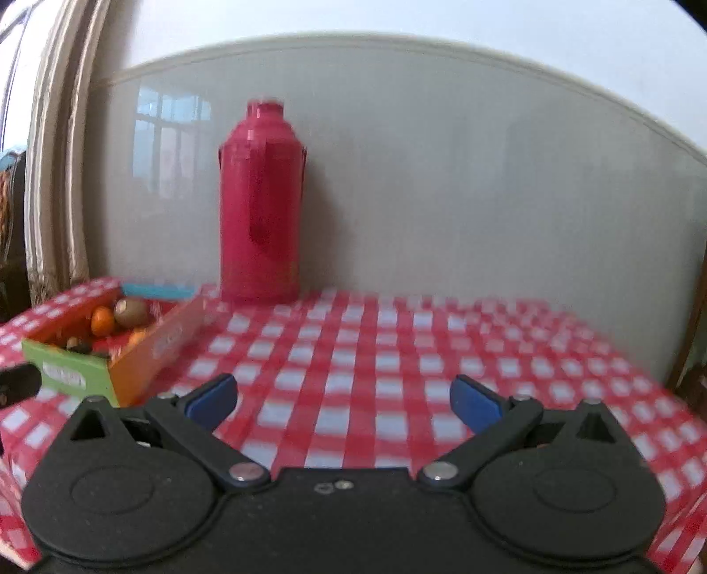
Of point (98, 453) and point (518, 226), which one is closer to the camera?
point (98, 453)

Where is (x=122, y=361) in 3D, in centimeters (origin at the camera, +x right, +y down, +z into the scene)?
(-21.7, 6.1, 26.4)

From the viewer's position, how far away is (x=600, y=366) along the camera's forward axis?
389 mm

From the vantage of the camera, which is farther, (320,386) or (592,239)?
(592,239)

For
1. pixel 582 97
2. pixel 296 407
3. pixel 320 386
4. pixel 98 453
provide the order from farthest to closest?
pixel 582 97 → pixel 320 386 → pixel 296 407 → pixel 98 453

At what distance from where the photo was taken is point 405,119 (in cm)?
57.5

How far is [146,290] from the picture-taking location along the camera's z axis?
464mm

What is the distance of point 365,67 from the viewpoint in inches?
21.50

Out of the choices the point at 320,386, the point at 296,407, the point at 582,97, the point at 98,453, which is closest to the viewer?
the point at 98,453

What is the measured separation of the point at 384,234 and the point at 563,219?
413 mm

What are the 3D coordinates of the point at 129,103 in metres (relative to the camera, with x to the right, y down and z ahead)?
(-0.541, -0.495, 0.586)

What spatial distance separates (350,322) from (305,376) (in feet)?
0.560

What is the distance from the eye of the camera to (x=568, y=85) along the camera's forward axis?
501 mm

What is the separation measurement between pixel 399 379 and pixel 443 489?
0.334 meters

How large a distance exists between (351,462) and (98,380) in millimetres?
248

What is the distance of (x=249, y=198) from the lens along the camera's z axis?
456mm

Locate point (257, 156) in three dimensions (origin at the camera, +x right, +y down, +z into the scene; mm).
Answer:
(-125, -206, 430)

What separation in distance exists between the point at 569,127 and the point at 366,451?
0.760m

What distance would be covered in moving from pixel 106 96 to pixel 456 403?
1009 mm

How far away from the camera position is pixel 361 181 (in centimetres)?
61.9

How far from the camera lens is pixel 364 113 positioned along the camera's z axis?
57.8 cm

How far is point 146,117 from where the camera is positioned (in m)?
0.598

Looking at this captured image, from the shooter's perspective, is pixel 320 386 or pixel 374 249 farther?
pixel 374 249
